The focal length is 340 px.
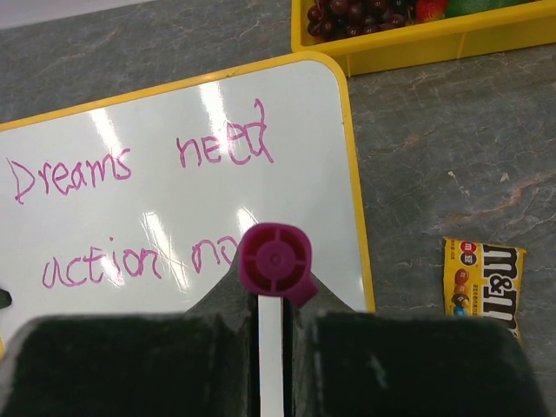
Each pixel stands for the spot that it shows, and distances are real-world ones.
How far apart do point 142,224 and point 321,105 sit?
0.528 ft

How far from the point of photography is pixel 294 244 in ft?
0.228

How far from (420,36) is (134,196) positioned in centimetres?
32.7

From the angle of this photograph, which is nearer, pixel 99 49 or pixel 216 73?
pixel 216 73

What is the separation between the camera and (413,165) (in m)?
0.358

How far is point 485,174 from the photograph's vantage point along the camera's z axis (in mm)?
335

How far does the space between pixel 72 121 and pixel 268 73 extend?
0.517ft

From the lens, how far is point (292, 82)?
0.222 m

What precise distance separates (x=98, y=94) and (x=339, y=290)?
51.4 cm

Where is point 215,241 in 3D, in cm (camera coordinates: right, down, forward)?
(-4.5, 2.4, 25.2)

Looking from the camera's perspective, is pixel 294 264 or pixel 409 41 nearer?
pixel 294 264

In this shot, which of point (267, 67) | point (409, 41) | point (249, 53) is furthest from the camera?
point (249, 53)

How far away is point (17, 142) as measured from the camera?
0.273 meters

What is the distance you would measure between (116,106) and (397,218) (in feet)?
0.884

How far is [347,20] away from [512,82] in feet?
0.662

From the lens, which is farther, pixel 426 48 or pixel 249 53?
pixel 249 53

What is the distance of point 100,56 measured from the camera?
1.930 ft

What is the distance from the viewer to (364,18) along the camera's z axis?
403mm

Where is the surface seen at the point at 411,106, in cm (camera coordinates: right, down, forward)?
(15.5, -11.8, 38.8)

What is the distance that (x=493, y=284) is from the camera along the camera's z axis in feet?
0.900

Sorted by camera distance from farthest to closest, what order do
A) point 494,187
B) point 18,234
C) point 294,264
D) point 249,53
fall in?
point 249,53, point 494,187, point 18,234, point 294,264

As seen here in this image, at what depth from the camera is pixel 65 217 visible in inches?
10.88

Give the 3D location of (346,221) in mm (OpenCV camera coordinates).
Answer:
(47, 9, 230)
